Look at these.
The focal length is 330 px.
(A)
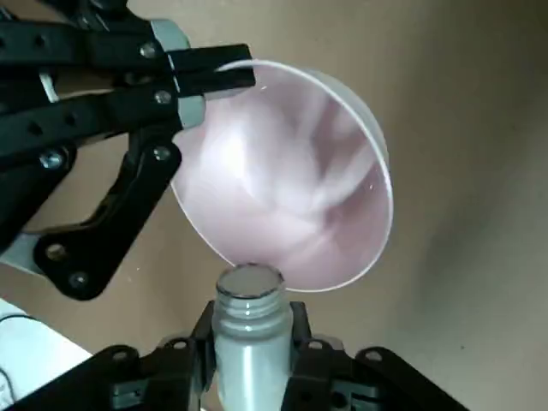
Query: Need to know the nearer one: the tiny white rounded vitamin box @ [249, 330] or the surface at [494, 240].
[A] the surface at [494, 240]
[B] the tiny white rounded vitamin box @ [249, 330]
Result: B
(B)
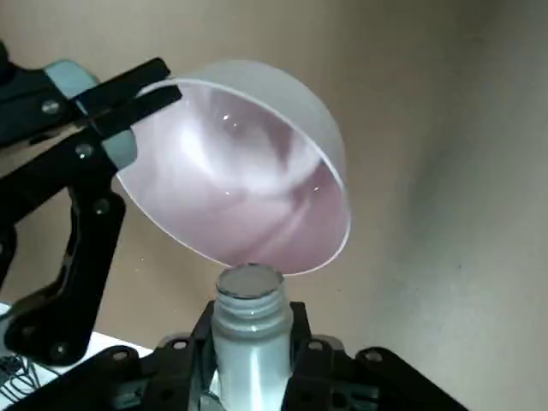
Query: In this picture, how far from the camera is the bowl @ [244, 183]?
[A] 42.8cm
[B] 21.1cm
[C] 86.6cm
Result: B
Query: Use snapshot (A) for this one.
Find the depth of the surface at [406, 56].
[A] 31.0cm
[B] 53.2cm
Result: A
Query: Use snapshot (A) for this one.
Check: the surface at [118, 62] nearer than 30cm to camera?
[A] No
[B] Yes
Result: B
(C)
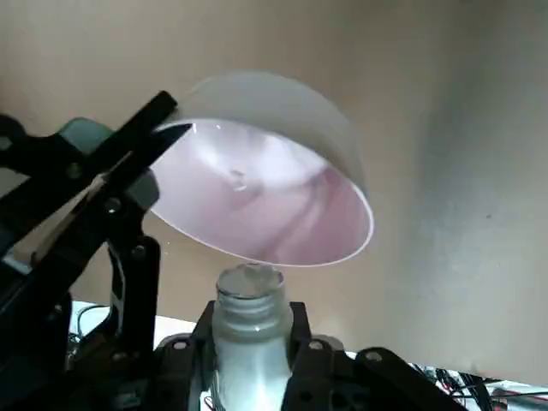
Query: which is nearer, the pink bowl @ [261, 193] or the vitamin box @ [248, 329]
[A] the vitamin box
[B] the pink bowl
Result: A
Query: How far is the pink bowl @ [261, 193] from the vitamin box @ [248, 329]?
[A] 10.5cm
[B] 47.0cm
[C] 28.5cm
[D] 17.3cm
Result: A
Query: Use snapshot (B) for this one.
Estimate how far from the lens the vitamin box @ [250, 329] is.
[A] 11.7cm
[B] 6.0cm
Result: A
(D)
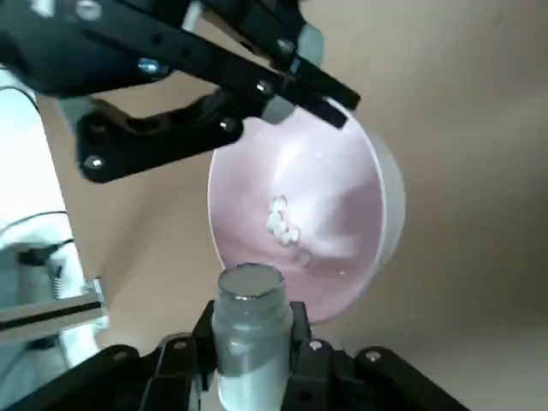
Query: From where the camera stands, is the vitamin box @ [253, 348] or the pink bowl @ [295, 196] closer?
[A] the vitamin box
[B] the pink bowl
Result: A
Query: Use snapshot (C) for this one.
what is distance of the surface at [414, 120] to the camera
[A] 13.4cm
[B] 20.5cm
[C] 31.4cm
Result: C
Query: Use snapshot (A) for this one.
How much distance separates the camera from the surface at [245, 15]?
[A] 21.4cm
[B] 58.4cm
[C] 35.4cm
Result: C
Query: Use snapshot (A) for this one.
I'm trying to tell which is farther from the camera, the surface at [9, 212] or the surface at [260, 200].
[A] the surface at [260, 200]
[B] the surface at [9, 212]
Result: A
